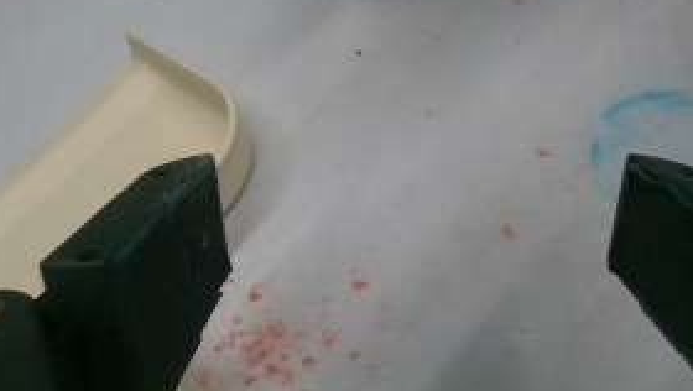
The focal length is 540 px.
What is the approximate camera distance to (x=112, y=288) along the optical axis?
7.1 cm

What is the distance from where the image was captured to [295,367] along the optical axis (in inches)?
5.78

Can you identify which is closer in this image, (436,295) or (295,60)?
(436,295)

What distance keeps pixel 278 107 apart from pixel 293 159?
0.089 ft

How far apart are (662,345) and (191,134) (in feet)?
0.55

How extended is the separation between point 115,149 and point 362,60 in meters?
0.10

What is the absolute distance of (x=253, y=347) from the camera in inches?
6.06

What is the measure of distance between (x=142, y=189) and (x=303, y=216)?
84 mm

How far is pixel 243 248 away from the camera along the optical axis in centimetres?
17.4

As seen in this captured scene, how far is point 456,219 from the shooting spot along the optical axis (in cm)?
15.8

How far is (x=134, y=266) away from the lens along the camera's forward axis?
0.07m

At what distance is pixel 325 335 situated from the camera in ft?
0.49

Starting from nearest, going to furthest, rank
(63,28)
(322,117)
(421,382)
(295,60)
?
(421,382) < (322,117) < (295,60) < (63,28)

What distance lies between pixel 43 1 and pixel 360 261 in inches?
9.81

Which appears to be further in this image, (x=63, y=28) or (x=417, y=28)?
(x=63, y=28)

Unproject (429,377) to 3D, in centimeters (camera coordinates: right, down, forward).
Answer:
(2.1, 4.7, 13.5)

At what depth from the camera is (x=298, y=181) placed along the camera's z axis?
0.18 m

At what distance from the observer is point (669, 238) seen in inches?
3.21

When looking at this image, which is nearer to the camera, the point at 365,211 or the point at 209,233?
the point at 209,233

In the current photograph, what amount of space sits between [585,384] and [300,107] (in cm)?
13.3

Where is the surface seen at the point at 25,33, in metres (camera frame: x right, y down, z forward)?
(-0.162, -0.082, 0.288)

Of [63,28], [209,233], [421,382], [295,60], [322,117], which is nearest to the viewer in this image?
[209,233]

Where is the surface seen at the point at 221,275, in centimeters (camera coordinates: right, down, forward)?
(-2.4, 1.6, 10.5)
